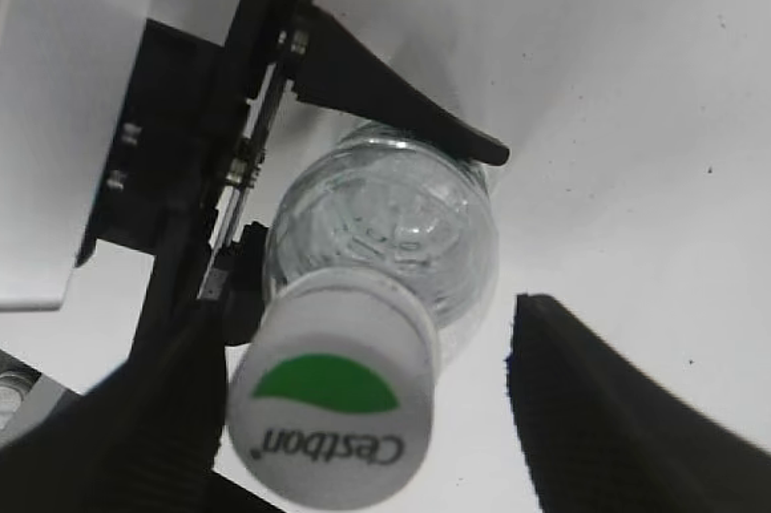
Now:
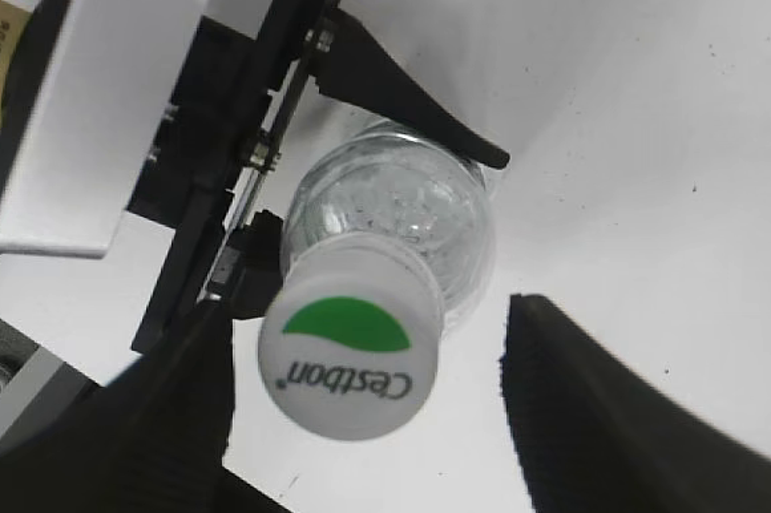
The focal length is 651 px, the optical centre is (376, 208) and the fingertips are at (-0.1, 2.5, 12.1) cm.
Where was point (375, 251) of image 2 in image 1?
[356, 291]
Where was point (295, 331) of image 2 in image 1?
[267, 395]
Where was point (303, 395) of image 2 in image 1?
[282, 465]
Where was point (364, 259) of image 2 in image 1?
[343, 304]
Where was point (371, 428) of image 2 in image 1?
[362, 498]
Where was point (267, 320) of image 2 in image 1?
[237, 383]
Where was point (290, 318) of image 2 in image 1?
[260, 380]
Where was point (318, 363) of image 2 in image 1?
[295, 429]
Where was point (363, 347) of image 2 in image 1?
[346, 409]
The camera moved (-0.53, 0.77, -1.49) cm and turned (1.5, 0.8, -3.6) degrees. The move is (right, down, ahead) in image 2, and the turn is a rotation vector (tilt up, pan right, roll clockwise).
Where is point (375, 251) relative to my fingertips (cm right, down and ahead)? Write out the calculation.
Match in image 1: (356, 291)
Lens distortion: small
With the camera's turn undone = (356, 291) rotated by (-1.5, -0.8, 3.6) degrees = (341, 307)
Disparity in y = 307 − 251 = 56 px
Pixels from centre = 307 − 208 = 99 px
Depth = (focal length × move down − pixels from centre × move ahead) / disparity = (651 × 0.77 − 99 × (-1.49)) / 56 = (501.27 − (-147.51)) / 56 = 648.78 / 56 = 11.6 cm
Right of the camera = (x − centre x) × depth / focal length = (375 − 376) × 11.6 / 651 = 0.0 cm
Down from the camera = (y − centre y) × depth / focal length = (251 − 208) × 11.6 / 651 = 0.8 cm
Offset = (right, down, depth) − fingertips = (0.0, 0.8, 11.6) − (-0.1, 2.5, 12.1) = (0.1, -1.7, -0.5) cm
Between the fingers? no
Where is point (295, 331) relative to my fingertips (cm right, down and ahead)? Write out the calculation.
Match in image 1: (267, 395)
Lens distortion: small
With the camera's turn undone = (267, 395) rotated by (-1.5, -0.8, 3.6) degrees = (245, 406)
Disparity in y = 406 − 331 = 75 px
Pixels from centre = 406 − 208 = 198 px
Depth = (focal length × move down − pixels from centre × move ahead) / disparity = (651 × 0.77 − 198 × (-1.49)) / 75 = (501.27 − (-295.02)) / 75 = 796.29 / 75 = 10.6 cm
Right of the camera = (x − centre x) × depth / focal length = (295 − 376) × 10.6 / 651 = -1.3 cm
Down from the camera = (y − centre y) × depth / focal length = (331 − 208) × 10.6 / 651 = 2.0 cm
Offset = (right, down, depth) − fingertips = (-1.3, 2.0, 10.6) − (-0.1, 2.5, 12.1) = (-1.2, -0.5, -1.5) cm
Between the fingers? maybe
